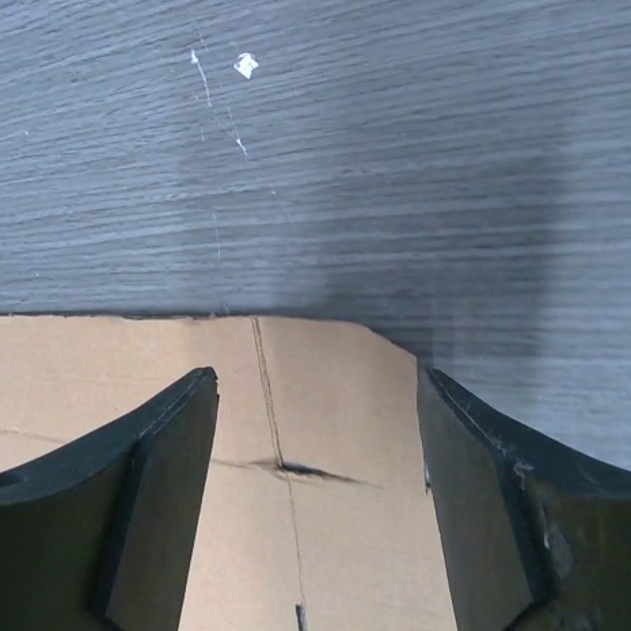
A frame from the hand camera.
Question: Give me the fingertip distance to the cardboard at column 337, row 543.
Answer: ~0.085 meters.

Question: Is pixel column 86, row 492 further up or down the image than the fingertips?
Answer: Down.

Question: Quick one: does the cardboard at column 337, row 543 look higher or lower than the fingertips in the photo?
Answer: Lower.

